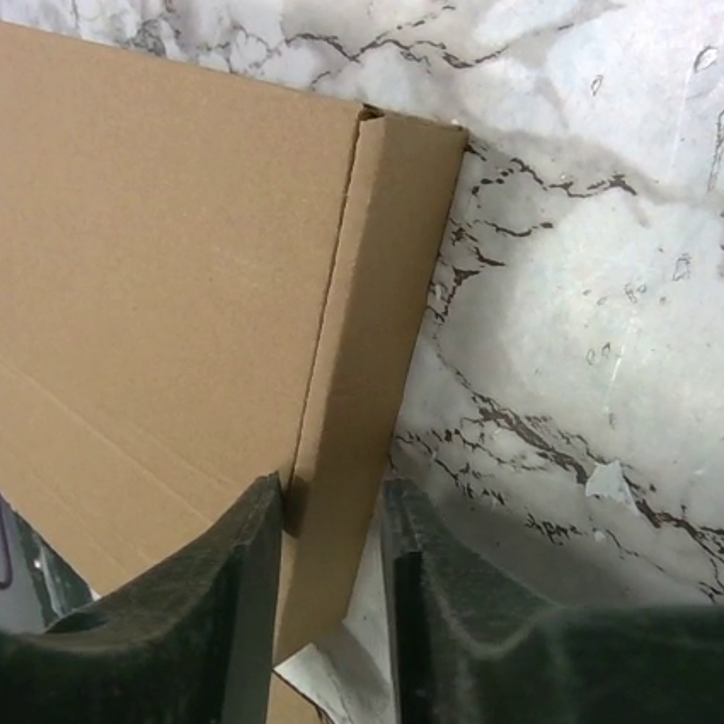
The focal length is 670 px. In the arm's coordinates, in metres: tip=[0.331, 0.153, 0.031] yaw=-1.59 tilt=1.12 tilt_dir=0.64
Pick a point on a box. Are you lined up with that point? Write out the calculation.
Box: at (179, 314)
Spot straight below the gripper: (335, 489)
Offset right in the image ≈ -0.038 m
Offset up in the image ≈ 0.040 m
Image right, in the arm's axes = (cos(yaw), sin(yaw)) = (cos(-1.59), sin(-1.59)) = (-0.019, -1.000)
Image up, in the arm's axes = (-sin(yaw), cos(yaw)) = (1.000, -0.019)
Move = offset right × image right + offset up × image up = -0.038 × (-0.019, -1.000) + 0.040 × (1.000, -0.019) = (0.041, 0.037) m
Target = tip + move = (0.331, 0.153) + (0.041, 0.037) = (0.372, 0.190) m
Length of the move = √(0.041² + 0.037²) = 0.055 m
Lined up (within 0.02 m)? 0.055 ≥ 0.02, so no
